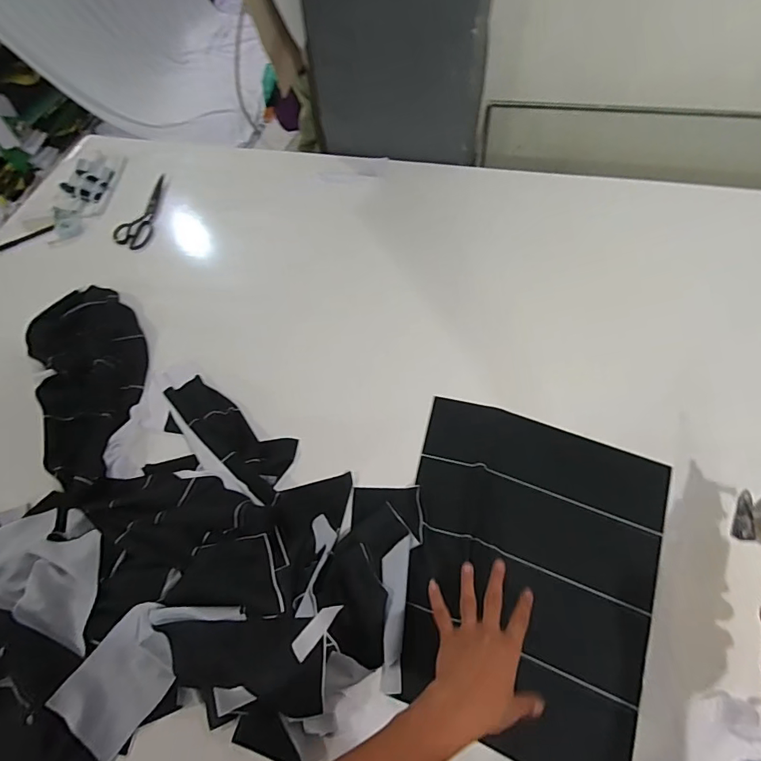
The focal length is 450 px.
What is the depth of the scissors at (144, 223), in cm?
96.9
